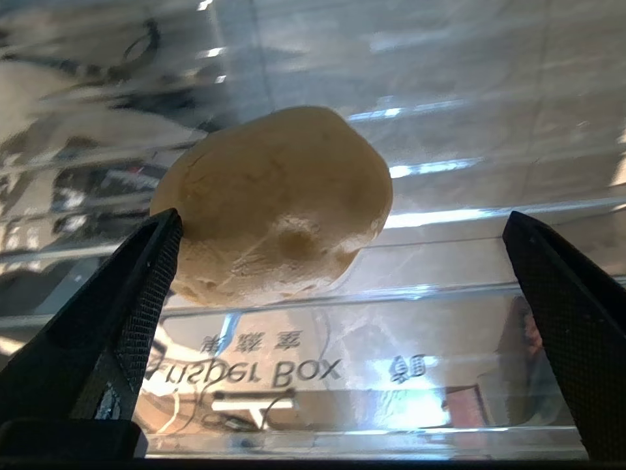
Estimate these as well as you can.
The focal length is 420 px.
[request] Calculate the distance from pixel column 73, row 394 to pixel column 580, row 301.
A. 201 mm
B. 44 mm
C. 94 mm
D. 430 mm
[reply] C. 94 mm
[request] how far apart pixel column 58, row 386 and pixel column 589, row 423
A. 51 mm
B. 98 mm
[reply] B. 98 mm
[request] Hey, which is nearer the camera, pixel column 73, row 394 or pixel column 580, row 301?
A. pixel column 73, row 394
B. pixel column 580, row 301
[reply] A. pixel column 73, row 394
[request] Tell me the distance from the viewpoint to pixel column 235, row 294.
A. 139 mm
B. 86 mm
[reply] A. 139 mm
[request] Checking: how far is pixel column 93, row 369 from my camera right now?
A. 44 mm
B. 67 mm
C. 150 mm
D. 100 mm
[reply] B. 67 mm
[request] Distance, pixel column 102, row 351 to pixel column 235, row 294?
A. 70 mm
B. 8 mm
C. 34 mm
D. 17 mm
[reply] A. 70 mm
